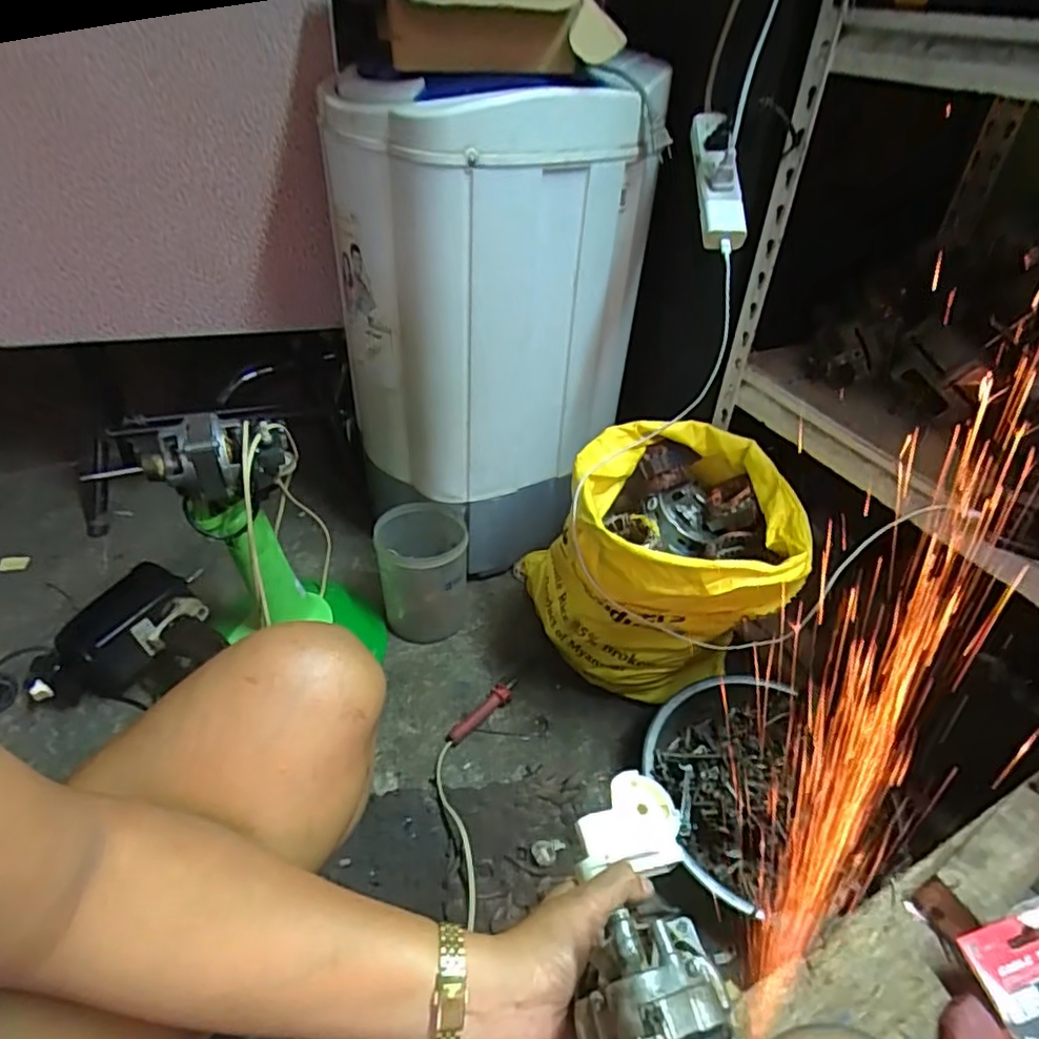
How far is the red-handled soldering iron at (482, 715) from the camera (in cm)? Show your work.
Opposite edges: (450, 744), (514, 681)
Physical size across the view ≈ 12.9 cm
Size in the image = sqrt((514 - 450)^2 + (744 - 681)^2) = 90 px
Focal length ≈ 650 px
Distance from the camera = focal length * physical size / size in the image = 650 * 12.9 / 90 = 93.2 cm
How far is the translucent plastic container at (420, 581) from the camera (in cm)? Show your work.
Opposite edges: (420, 501), (420, 644)
Physical size across the view ≈ 22.1 cm
Size in the image = 644 - 501 = 143 px
Distance from the camera = focal length * physical size / size in the image = 650 * 22.1 / 143 = 100.5 cm
